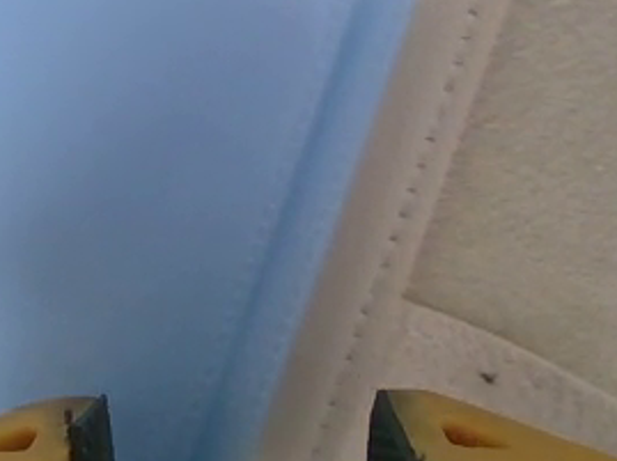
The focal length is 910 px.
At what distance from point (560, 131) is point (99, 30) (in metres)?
0.06

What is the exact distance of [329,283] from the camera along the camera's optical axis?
11.0cm

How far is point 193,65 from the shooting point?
0.10 m

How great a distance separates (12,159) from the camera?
3.93 inches

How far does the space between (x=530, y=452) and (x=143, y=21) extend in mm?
58

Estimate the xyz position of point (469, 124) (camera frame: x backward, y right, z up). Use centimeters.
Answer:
(-10.6, 1.9, 1.2)

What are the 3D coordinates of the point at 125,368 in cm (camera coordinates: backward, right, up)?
(-10.9, -2.2, -1.6)

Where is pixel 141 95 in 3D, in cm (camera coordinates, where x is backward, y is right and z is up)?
(-10.0, -1.9, 1.5)

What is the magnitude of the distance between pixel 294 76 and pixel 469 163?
0.02 metres

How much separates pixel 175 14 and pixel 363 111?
0.079 ft

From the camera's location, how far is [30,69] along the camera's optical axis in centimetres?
9.7

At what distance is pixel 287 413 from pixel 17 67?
5.3cm

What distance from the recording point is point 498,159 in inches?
4.26

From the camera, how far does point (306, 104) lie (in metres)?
0.10

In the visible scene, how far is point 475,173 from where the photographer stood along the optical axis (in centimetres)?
10.8

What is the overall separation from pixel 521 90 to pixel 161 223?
45mm

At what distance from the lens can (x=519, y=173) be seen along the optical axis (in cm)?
10.9

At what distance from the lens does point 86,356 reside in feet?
0.35
